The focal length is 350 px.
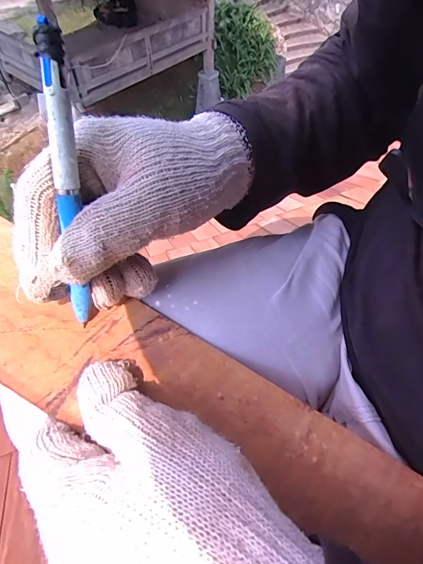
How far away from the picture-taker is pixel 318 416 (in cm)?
21.4

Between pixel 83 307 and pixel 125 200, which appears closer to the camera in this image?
pixel 125 200

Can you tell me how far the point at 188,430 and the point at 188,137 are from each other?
153mm

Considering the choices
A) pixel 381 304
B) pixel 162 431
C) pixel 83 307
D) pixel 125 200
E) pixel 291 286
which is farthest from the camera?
pixel 291 286

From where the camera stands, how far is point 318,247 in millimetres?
281

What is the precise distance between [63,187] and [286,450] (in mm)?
184

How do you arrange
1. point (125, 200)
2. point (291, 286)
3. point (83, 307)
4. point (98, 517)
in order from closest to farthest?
point (98, 517)
point (125, 200)
point (83, 307)
point (291, 286)

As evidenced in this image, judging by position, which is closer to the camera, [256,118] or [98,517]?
[98,517]

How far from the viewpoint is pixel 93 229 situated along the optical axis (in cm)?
16.7

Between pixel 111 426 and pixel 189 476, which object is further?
pixel 111 426

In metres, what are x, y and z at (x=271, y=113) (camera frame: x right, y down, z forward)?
(0.042, -0.116, 0.243)

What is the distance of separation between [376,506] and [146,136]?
0.24 m

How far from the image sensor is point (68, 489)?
13.7cm

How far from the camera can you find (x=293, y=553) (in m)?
0.12

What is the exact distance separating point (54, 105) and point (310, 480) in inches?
8.97

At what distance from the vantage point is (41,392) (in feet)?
0.61

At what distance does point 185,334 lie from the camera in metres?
0.22

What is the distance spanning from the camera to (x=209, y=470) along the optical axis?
0.14 m

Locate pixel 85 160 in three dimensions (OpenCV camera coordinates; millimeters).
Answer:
(-64, -62, 180)

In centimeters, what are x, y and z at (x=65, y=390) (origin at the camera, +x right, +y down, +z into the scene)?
(-7.8, 5.8, 18.8)

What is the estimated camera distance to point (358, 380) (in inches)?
9.92

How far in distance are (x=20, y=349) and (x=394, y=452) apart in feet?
0.76

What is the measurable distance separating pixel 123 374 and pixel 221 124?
0.525ft
